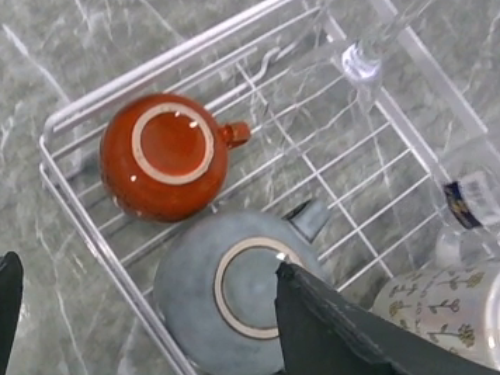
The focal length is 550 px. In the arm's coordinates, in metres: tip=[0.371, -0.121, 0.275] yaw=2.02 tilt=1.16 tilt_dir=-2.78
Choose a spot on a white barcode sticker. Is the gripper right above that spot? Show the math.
White barcode sticker: at (478, 197)
Spot straight below the gripper: (91, 326)
Offset right in the image: about 0.249 m
Offset up in the image: about 0.085 m
Image right, in the arm's axes = (cos(yaw), sin(yaw)) = (cos(2.02), sin(2.02)) = (-0.434, 0.901)
Image up, in the arm's axes = (-sin(yaw), cos(yaw)) = (-0.901, -0.434)
Move = offset right * image right + offset up * image up = 0.249 * (-0.434, 0.901) + 0.085 * (-0.901, -0.434) = (-0.185, 0.187) m
Target = tip + move = (0.371, -0.121) + (-0.185, 0.187) = (0.186, 0.066) m
Distance to move = sqrt((-0.185)^2 + 0.187^2) = 0.263 m
Lined up (within 0.02 m)? 0.263 >= 0.02, so no
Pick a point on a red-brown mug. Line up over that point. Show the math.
Red-brown mug: at (163, 150)
Spot straight below the gripper: (91, 326)
Offset right in the image: about 0.033 m
Offset up in the image: about 0.098 m
Image right, in the arm's axes = (cos(yaw), sin(yaw)) = (cos(2.02), sin(2.02)) = (-0.434, 0.901)
Image up, in the arm's axes = (-sin(yaw), cos(yaw)) = (-0.901, -0.434)
Move = offset right * image right + offset up * image up = 0.033 * (-0.434, 0.901) + 0.098 * (-0.901, -0.434) = (-0.103, -0.013) m
Target = tip + move = (0.371, -0.121) + (-0.103, -0.013) = (0.268, -0.134) m
Distance to move = sqrt((-0.103)^2 + (-0.013)^2) = 0.104 m
Lined up before the move (within 0.02 m)? 0.104 >= 0.02, so no
